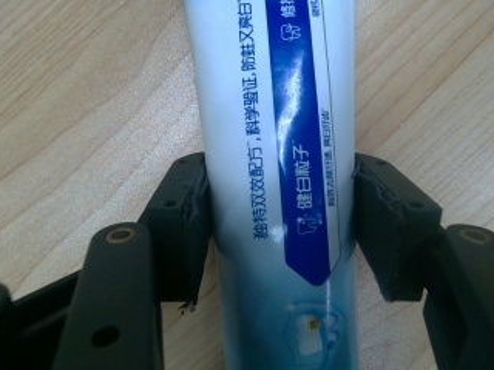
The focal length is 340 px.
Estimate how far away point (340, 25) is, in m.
0.075
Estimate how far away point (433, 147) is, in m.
0.111
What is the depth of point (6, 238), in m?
0.109
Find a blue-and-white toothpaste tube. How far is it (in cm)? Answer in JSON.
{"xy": [272, 45], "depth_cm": 7.3}
